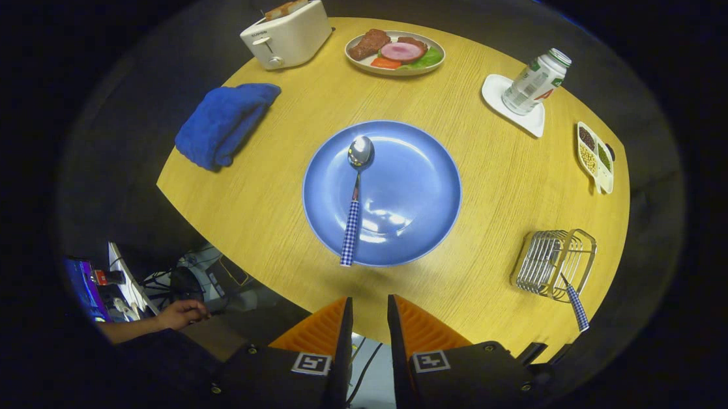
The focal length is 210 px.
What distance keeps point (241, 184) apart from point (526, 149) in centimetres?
49.2

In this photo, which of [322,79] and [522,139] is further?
[322,79]

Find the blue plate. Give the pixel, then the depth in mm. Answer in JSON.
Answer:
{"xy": [418, 195], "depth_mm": 276}

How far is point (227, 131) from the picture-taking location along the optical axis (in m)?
0.278

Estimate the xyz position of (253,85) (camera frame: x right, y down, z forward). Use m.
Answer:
(-0.224, -0.280, 0.326)

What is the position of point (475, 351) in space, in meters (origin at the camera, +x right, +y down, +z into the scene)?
(0.045, 0.068, 0.058)

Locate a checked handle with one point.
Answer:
[577, 307]

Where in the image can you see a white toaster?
(286, 36)

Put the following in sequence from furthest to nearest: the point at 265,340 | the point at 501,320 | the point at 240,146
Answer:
1. the point at 240,146
2. the point at 265,340
3. the point at 501,320

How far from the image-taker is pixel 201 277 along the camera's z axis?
78.0 centimetres

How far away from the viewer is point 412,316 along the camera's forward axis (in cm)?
10.5

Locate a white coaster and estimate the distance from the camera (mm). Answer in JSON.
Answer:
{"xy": [496, 93], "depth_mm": 295}

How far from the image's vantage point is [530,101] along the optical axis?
235 millimetres

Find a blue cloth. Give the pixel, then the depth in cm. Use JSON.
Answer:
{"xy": [227, 123], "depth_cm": 27.0}

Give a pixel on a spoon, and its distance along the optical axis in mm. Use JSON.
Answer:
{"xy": [354, 198], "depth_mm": 272}

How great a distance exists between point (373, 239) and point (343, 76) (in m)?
0.343

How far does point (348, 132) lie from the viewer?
277mm

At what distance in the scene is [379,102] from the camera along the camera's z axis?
31.8 centimetres

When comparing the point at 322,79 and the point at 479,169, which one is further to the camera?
the point at 322,79

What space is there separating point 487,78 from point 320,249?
47.2 centimetres

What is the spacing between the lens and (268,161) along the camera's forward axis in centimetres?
32.0

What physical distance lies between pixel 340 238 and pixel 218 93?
14.26 inches

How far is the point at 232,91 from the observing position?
0.273 m
